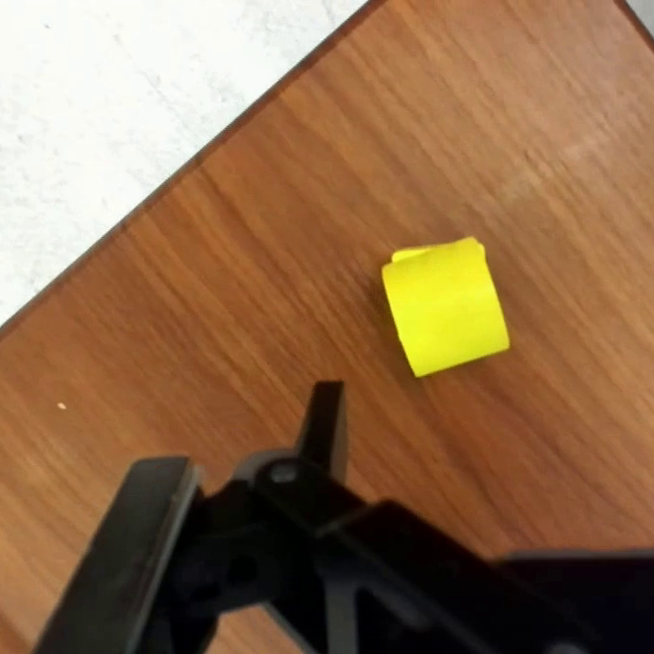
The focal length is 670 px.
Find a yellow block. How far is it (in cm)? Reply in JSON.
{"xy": [446, 307], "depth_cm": 18.6}
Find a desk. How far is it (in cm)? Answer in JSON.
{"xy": [227, 300], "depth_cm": 23.8}
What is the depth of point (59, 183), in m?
0.960
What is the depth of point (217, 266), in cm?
23.6
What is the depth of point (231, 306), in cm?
23.8
